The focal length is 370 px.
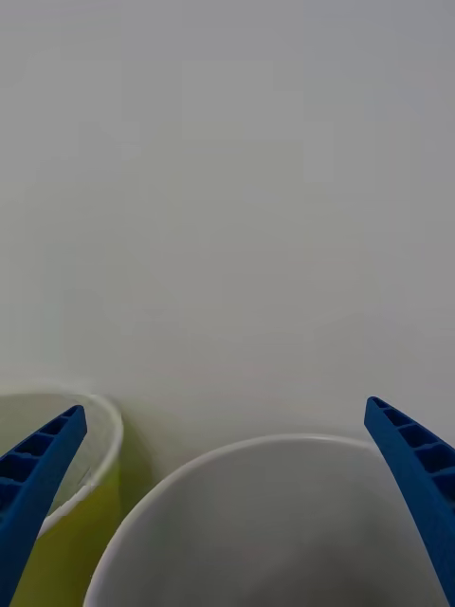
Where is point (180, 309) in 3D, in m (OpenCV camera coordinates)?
(-0.034, 0.004, 0.277)

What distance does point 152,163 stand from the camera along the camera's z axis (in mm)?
260

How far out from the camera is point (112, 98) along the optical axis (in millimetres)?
259

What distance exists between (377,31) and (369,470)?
259mm

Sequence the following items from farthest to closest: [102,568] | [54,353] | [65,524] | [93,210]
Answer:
[54,353], [93,210], [65,524], [102,568]

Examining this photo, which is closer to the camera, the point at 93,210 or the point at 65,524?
the point at 65,524

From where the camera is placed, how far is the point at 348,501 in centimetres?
24.0

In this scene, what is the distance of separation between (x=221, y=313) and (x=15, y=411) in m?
0.21

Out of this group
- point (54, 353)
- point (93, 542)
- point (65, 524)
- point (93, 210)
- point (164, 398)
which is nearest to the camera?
point (65, 524)

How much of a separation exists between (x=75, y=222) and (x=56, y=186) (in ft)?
0.10

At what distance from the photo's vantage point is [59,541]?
21.7 centimetres

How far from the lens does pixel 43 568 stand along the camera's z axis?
0.695 feet

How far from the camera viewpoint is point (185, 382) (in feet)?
0.97

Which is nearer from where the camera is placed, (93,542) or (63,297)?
(93,542)

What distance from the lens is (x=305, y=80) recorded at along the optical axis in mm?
221

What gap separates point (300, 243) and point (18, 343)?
27.2cm

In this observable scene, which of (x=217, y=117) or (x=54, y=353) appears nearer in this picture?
(x=217, y=117)

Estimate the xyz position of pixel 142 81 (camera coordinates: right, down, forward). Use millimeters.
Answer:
(-57, -152, 251)

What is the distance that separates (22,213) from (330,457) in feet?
0.99

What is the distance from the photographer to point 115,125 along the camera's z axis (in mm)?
263

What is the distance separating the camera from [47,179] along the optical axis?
0.29 meters

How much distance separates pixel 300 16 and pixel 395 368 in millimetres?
220

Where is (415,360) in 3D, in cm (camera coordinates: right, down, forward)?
(11.7, 3.5, 22.8)
